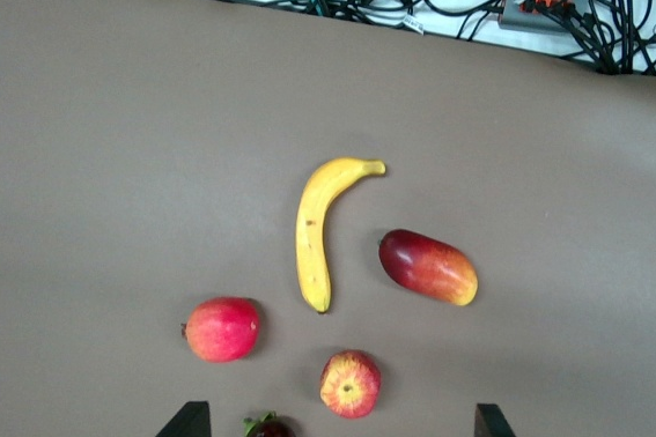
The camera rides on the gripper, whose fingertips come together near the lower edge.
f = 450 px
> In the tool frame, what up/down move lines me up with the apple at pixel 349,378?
Down: 98 mm.
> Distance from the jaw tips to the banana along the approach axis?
About 369 mm.
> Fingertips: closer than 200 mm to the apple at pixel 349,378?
No.
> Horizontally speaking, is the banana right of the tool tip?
No.
